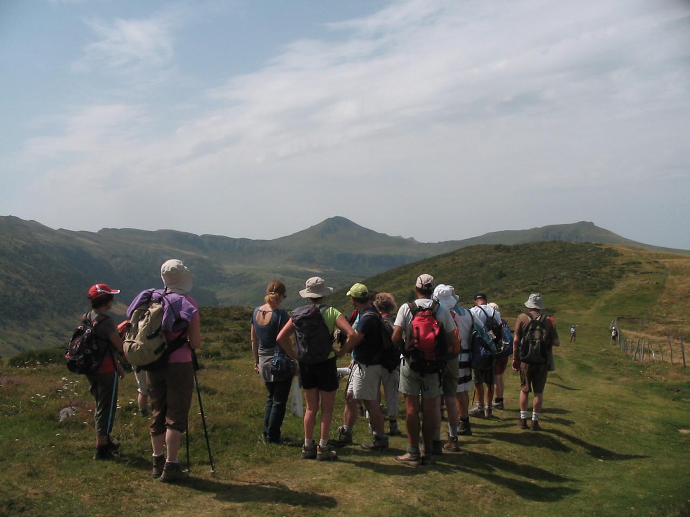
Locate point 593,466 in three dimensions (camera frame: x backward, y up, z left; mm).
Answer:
(-8273, -3065, -3652)

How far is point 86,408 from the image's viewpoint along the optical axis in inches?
352

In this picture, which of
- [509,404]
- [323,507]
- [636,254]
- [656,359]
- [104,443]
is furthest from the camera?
[636,254]

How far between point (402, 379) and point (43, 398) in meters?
6.55

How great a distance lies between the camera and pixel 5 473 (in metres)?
6.18

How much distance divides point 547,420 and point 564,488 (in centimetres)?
341

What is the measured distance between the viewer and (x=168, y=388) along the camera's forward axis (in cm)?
587

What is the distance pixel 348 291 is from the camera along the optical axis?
7.22 m

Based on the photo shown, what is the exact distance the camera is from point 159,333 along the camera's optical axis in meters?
5.71

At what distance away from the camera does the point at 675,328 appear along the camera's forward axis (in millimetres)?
39219

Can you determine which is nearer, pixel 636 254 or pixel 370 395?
pixel 370 395

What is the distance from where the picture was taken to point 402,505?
18.8 ft

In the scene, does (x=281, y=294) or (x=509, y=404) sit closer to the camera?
(x=281, y=294)

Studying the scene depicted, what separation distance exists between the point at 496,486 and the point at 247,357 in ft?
44.3

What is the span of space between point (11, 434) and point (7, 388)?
3184 mm

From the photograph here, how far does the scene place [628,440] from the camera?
32.9 ft

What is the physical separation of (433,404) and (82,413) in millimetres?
5426

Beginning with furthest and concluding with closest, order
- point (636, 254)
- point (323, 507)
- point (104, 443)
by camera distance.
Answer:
point (636, 254), point (104, 443), point (323, 507)

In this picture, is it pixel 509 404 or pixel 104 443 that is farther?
pixel 509 404

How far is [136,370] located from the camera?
847 centimetres

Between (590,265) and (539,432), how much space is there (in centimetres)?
6598

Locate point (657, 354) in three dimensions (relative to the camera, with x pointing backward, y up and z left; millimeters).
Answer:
(-27922, -4778, -15511)

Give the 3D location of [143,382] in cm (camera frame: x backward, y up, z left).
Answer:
(-898, -197, 321)
